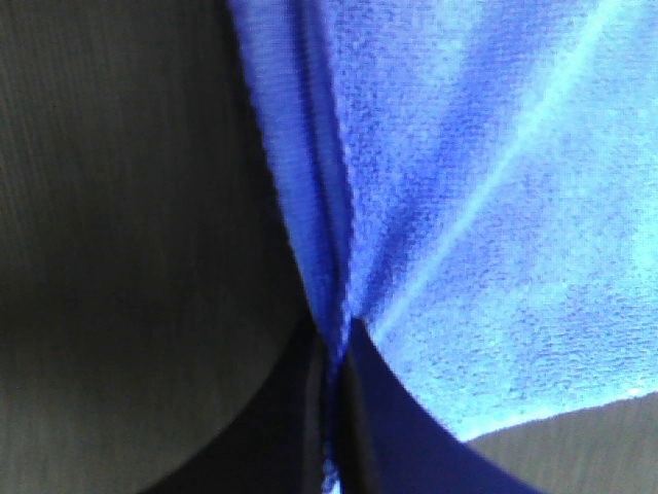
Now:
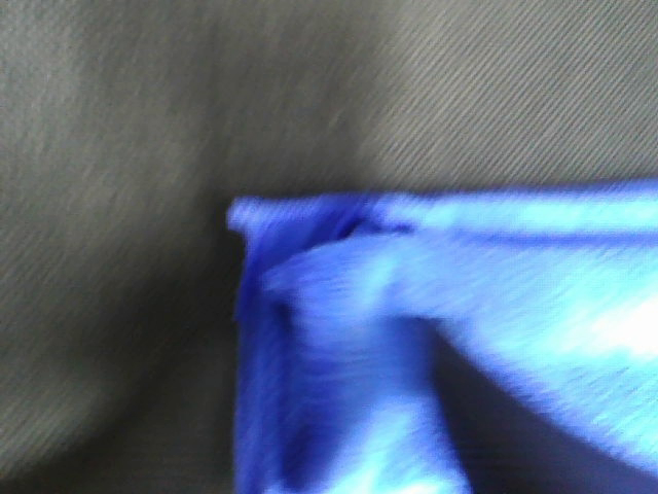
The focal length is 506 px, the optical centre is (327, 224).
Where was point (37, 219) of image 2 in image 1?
out of view
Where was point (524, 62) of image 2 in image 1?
out of view
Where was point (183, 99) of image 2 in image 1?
out of view
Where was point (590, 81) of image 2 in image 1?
out of view
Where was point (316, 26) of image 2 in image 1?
out of view
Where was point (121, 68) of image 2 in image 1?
out of view
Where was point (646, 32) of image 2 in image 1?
out of view
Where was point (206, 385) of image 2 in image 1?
on the gripper
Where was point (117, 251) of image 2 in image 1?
out of view
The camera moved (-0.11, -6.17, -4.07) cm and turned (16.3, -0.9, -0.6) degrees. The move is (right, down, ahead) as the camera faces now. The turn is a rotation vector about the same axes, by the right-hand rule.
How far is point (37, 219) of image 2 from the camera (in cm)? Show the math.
Match in image 1: out of view, so can't triangulate
Estimated depth ≈ 12.1 cm
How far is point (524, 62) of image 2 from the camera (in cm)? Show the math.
Match in image 1: out of view, so can't triangulate
Estimated depth ≈ 14.6 cm
